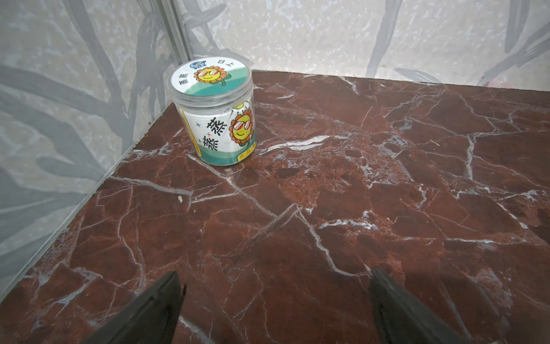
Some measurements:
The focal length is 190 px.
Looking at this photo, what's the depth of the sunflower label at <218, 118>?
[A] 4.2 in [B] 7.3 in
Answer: B
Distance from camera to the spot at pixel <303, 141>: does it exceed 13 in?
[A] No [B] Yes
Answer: A
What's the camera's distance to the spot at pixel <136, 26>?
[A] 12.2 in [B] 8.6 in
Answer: A
